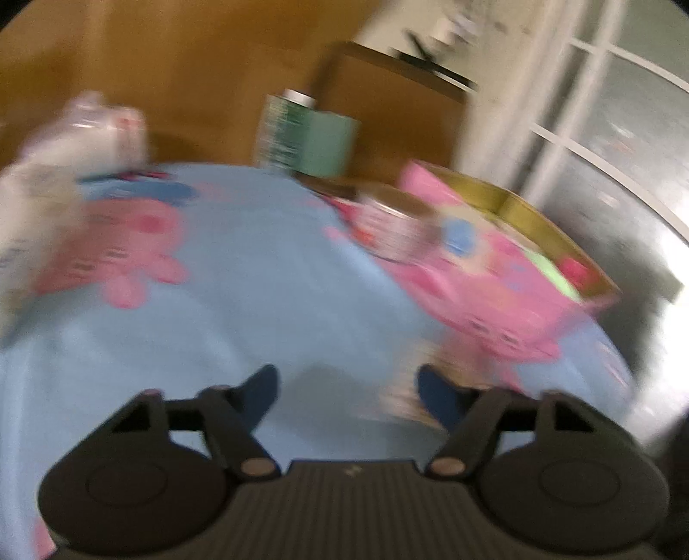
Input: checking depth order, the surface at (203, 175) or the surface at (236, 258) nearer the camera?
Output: the surface at (236, 258)
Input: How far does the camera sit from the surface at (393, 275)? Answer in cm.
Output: 29.2 cm
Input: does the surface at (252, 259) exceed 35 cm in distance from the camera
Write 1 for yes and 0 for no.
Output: 0
